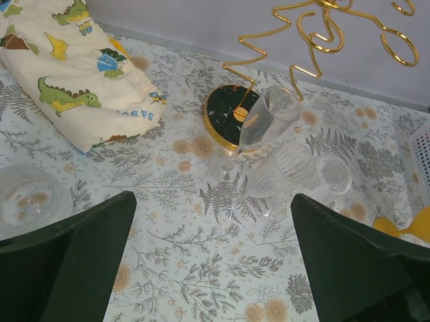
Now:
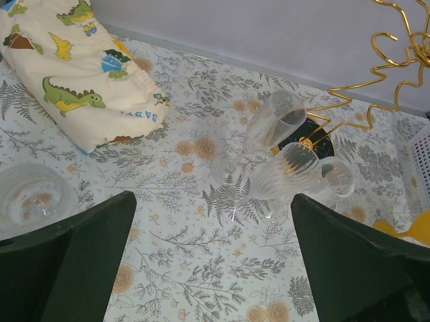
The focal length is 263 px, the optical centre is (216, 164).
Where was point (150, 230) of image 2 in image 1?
[147, 229]
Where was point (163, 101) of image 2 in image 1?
[159, 100]
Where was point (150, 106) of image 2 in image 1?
[146, 105]
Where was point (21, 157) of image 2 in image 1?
[18, 157]
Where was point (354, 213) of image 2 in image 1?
[354, 210]
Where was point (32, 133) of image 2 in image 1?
[29, 133]
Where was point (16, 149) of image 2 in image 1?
[13, 150]
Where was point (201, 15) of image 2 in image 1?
[197, 12]
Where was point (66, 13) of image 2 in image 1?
[62, 13]
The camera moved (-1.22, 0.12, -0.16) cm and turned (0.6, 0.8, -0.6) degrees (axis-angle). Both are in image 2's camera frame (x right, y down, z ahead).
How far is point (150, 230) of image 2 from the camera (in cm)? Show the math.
In image 1: (147, 229)
Lens distortion: small
With the camera's turn undone = (147, 229) rotated by (-0.6, -0.8, 0.6) degrees = (142, 231)
Shift in x = 142 - 150 = -8 px, too small to triangulate
Depth by eye: about 41.6 cm
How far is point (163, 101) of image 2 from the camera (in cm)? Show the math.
In image 1: (159, 100)
Lens distortion: small
With the camera's turn undone = (159, 100) rotated by (-0.6, -0.8, 0.6) degrees = (156, 102)
Shift in x = 156 - 163 = -7 px, too small to triangulate
Depth by eye: about 47.6 cm
